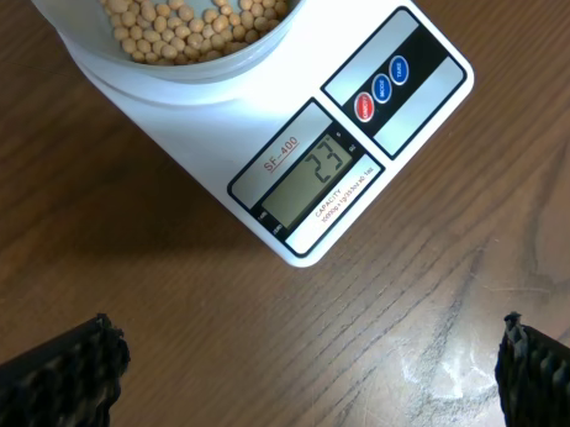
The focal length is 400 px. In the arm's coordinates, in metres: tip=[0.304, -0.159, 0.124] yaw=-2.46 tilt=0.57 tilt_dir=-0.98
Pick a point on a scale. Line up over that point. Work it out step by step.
Scale: at (294, 136)
Where the gripper would land: (300, 292)
Offset right in the image ≈ -0.004 m
Offset up in the image ≈ 0.083 m
Image right, in the arm's axes = (cos(yaw), sin(yaw)) = (cos(-2.46), sin(-2.46)) = (-0.777, -0.630)
Image up, in the arm's axes = (-sin(yaw), cos(yaw)) = (0.630, -0.777)
Move = offset right * image right + offset up * image up = -0.004 * (-0.777, -0.630) + 0.083 * (0.630, -0.777) = (0.055, -0.062) m
New position = tip + move = (0.304, -0.159) + (0.055, -0.062) = (0.359, -0.221) m
Distance to move = sqrt(0.055^2 + (-0.062)^2) = 0.083 m
Lined up before the move (within 0.02 m)? 0.083 >= 0.02, so no
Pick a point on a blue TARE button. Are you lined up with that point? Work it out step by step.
Blue TARE button: at (399, 67)
Where the gripper would land: (300, 292)
Offset right in the image ≈ 0.052 m
Offset up in the image ≈ 0.124 m
Image right, in the arm's axes = (cos(yaw), sin(yaw)) = (cos(-2.46), sin(-2.46)) = (-0.777, -0.630)
Image up, in the arm's axes = (-sin(yaw), cos(yaw)) = (0.630, -0.777)
Move = offset right * image right + offset up * image up = 0.052 * (-0.777, -0.630) + 0.124 * (0.630, -0.777) = (0.038, -0.129) m
New position = tip + move = (0.304, -0.159) + (0.038, -0.129) = (0.342, -0.288) m
Distance to move = sqrt(0.038^2 + (-0.129)^2) = 0.134 m
Lined up (within 0.02 m)? 0.134 >= 0.02, so no
